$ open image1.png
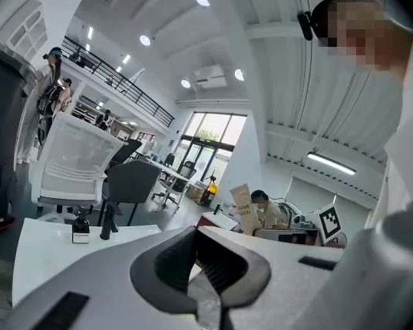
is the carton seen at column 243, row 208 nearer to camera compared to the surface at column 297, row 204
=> yes
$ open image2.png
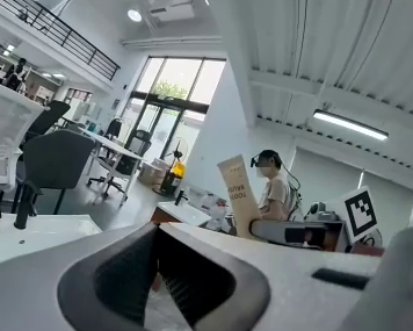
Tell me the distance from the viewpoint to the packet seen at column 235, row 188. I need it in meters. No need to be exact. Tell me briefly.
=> That's 0.3 meters.
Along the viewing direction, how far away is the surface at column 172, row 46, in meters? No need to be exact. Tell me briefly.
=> Its depth is about 5.0 meters.
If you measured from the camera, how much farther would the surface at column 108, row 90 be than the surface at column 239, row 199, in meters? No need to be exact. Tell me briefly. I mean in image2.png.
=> I'd say 5.0 meters.
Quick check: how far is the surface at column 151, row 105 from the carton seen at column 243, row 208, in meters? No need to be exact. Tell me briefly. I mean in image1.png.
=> Around 6.5 meters.
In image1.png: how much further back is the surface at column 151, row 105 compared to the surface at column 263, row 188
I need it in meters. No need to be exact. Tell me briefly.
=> Something like 1.4 meters.
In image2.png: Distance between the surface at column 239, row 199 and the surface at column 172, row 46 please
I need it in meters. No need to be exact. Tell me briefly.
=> It's about 6.2 meters.
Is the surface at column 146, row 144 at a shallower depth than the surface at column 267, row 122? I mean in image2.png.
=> yes
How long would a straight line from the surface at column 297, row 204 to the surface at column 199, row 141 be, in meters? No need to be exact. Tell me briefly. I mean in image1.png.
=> ~4.7 meters
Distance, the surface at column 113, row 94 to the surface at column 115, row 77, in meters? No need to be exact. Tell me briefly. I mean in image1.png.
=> Roughly 0.9 meters in a straight line.
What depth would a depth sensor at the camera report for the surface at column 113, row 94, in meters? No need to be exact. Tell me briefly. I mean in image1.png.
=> Looks like 3.5 meters.
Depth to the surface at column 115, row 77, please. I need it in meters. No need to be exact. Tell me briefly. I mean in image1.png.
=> Somewhere near 3.5 meters.
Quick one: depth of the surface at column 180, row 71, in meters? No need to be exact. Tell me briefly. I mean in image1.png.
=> It's 4.7 meters away.
